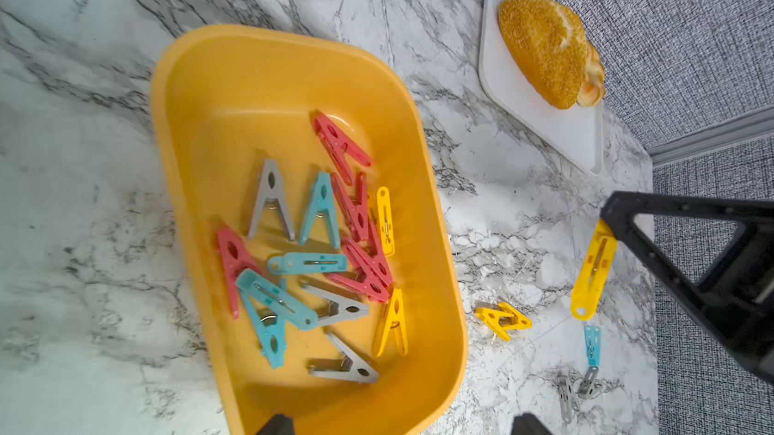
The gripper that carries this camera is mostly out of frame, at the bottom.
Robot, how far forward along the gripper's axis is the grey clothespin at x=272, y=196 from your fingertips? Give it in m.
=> 0.145 meters
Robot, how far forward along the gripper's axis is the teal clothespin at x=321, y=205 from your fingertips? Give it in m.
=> 0.160 meters
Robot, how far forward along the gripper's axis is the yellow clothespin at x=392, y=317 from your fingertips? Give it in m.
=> 0.146 meters
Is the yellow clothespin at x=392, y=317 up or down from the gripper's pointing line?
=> down
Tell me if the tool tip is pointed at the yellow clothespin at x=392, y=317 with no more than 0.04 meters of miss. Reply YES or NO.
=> NO
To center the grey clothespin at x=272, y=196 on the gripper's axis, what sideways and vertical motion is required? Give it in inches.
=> left by 3.3 inches / up by 0.9 inches
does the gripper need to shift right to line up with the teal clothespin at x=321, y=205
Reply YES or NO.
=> NO
